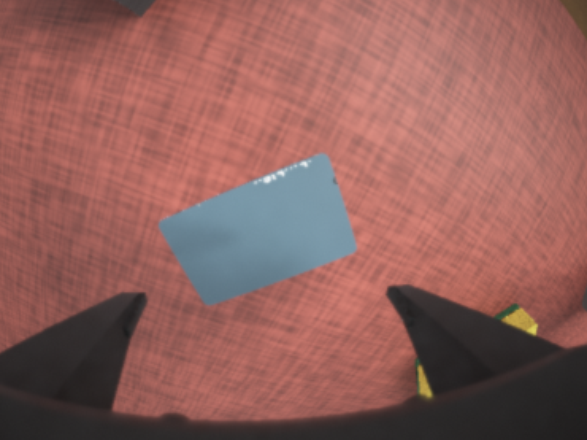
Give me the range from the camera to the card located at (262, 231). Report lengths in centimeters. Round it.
14 cm
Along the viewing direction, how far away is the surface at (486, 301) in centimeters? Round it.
19 cm
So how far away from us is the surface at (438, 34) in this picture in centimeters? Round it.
12 cm
